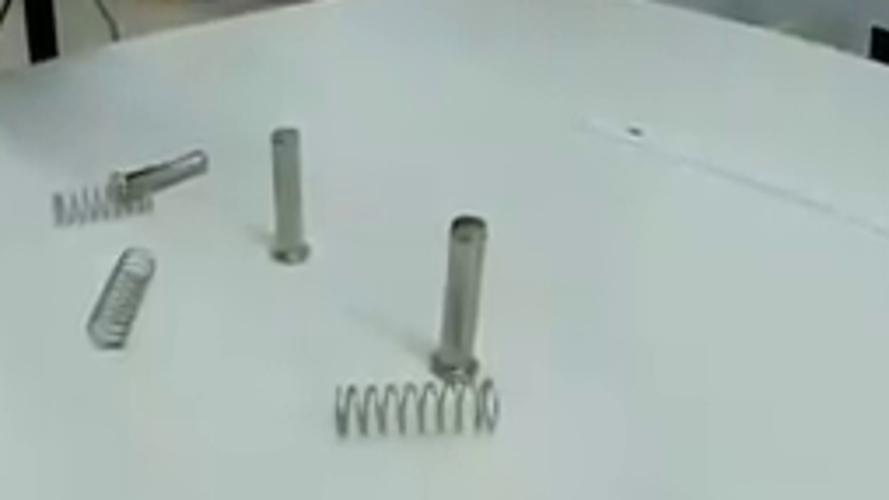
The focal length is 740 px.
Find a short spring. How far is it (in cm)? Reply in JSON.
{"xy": [383, 407], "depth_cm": 24.0}
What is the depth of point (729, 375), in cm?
25.2
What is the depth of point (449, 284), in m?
0.24
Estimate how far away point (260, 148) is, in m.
0.45
